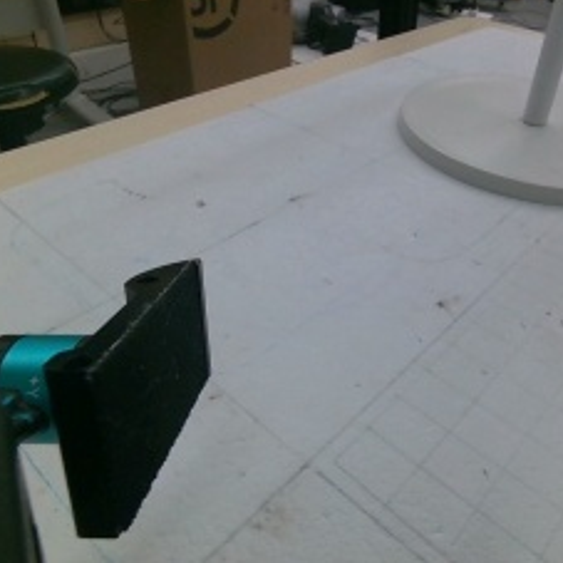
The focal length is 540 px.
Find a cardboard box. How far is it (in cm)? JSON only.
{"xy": [207, 13], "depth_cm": 162.4}
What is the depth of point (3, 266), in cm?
26.5
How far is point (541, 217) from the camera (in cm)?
33.3
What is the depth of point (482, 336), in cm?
24.9
